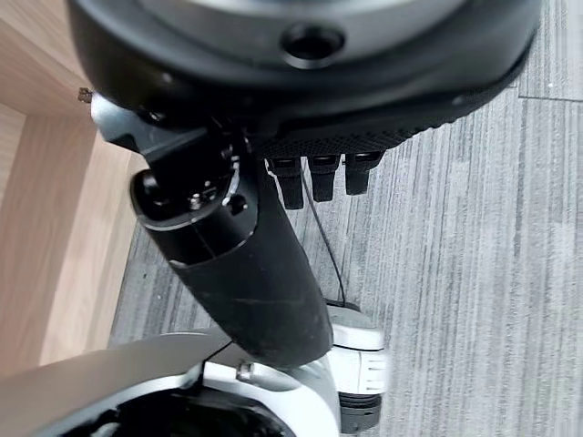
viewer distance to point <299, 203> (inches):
6
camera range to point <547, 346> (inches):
20
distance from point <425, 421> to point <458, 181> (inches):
19
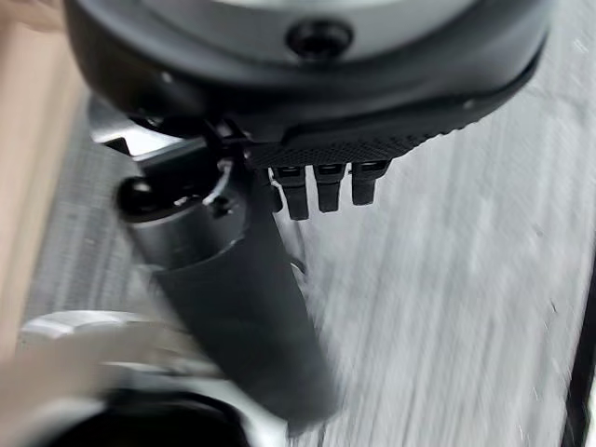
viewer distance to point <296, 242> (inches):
24
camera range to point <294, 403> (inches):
5
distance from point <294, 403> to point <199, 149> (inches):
4
